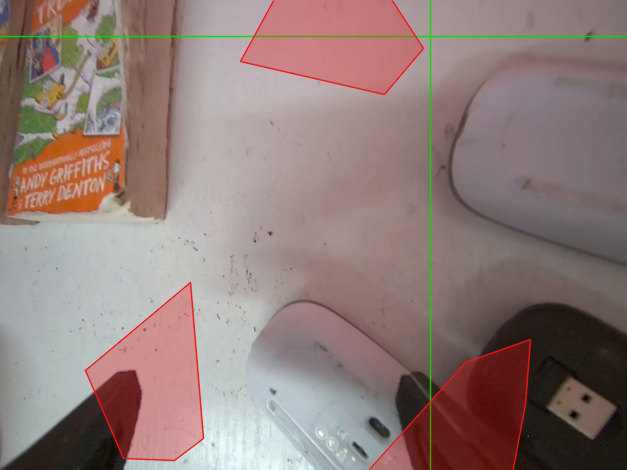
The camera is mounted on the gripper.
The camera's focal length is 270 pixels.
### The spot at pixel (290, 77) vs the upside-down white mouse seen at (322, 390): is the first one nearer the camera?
no

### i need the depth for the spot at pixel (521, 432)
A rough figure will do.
100 mm

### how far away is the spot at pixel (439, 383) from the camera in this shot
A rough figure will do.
128 mm

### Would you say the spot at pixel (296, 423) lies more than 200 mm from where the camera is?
no

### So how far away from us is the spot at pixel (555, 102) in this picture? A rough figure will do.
106 mm

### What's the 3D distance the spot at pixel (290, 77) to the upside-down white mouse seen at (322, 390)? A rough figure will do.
152 mm

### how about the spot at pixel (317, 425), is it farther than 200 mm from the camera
no

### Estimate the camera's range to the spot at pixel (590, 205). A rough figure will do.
103 mm

